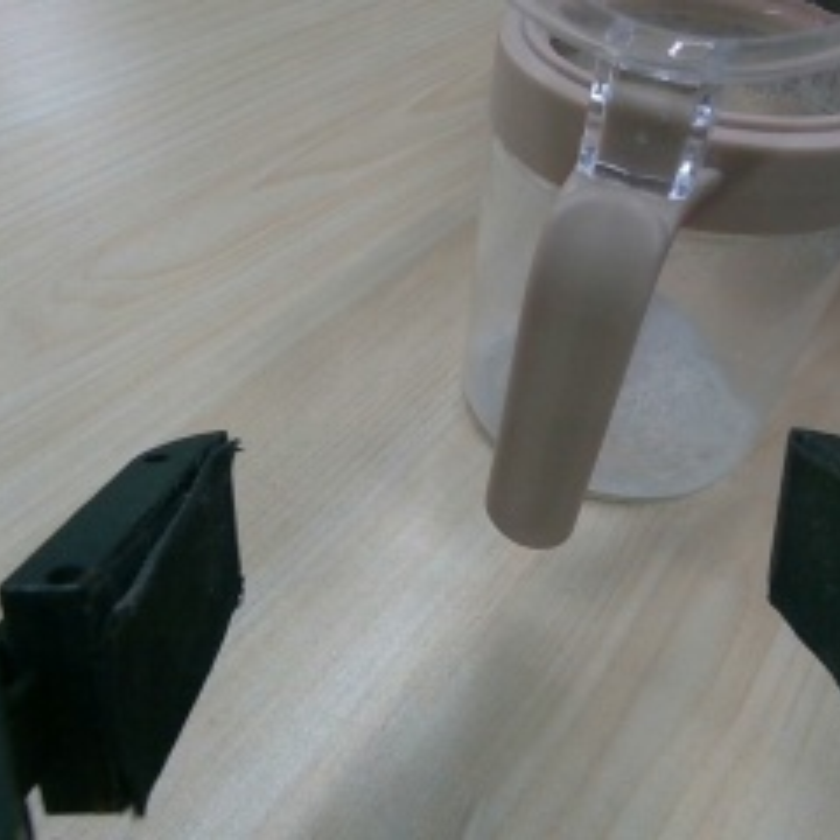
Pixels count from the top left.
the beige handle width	0.017 metres
